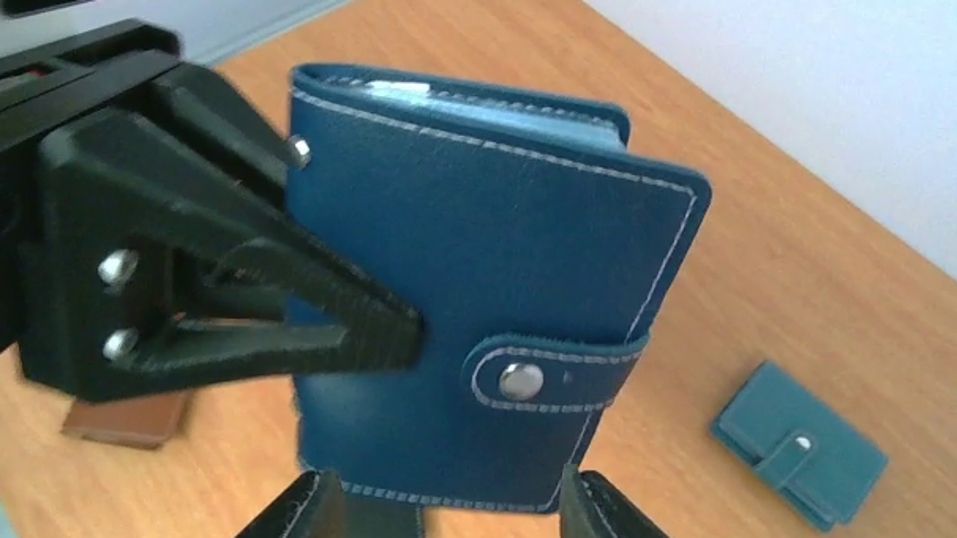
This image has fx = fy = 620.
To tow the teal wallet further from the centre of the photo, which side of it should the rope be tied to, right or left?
right
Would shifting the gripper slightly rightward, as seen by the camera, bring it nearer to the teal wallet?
yes
